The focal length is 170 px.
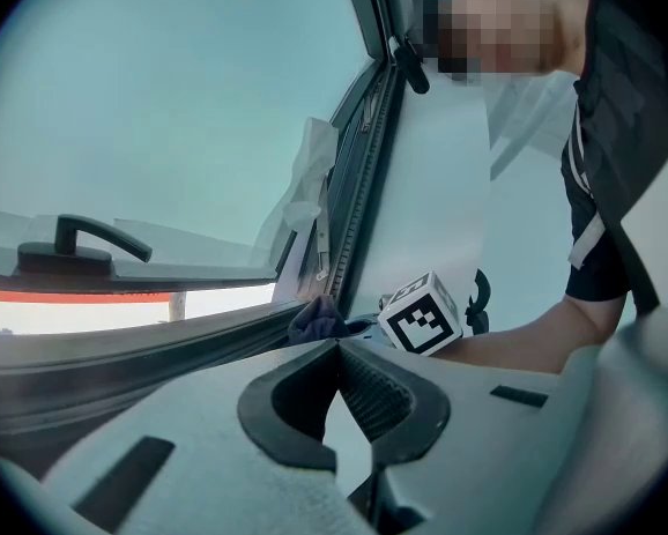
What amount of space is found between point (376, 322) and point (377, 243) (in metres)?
0.23

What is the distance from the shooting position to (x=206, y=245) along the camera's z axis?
0.881 ft

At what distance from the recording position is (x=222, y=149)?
211 mm

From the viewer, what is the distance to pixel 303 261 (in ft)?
1.52

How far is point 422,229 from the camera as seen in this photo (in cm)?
37.2

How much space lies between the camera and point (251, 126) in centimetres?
22.8

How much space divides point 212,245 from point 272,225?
0.15 metres

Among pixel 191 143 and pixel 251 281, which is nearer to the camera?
pixel 191 143

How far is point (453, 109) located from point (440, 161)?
7.83 inches

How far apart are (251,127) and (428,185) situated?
0.40 metres

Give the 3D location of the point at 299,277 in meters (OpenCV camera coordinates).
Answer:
(-0.092, 0.029, 0.468)

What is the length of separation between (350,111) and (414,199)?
11.63 inches

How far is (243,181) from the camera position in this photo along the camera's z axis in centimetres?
27.5

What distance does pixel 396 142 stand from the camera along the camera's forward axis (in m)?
0.39

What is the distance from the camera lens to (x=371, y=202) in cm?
39.3

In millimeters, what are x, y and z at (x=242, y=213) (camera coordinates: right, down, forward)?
(-179, -104, 306)

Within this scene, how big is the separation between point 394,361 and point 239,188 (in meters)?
0.34

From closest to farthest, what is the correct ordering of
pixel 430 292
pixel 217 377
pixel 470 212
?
pixel 217 377 < pixel 430 292 < pixel 470 212

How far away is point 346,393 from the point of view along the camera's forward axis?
0.324 feet

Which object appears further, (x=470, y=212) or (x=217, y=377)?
(x=470, y=212)

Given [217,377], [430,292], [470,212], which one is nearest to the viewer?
[217,377]

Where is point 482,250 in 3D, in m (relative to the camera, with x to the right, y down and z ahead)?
(0.332, -0.034, 0.320)
